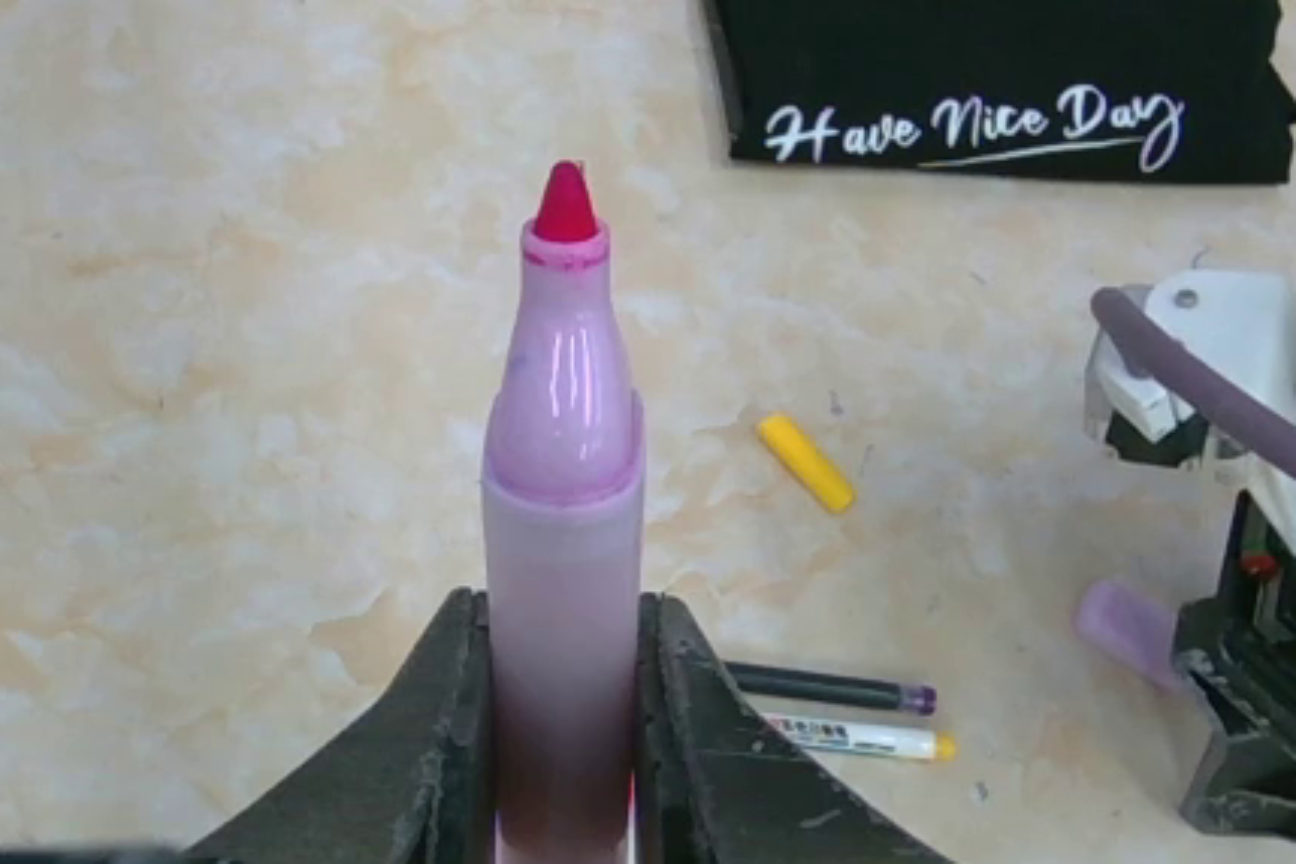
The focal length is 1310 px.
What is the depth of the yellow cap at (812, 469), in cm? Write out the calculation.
True size ≈ 4.2 cm
Endpoints: (765, 418), (847, 507)
Size in the image = √((847 - 765)² + (507 - 418)²) = 121 px
Depth = focal length × true size / size in the image = 1310 × 4.2 / 121 = 45.5 cm
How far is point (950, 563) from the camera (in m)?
0.46
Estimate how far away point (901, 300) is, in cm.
50.8
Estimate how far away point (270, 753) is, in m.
0.39
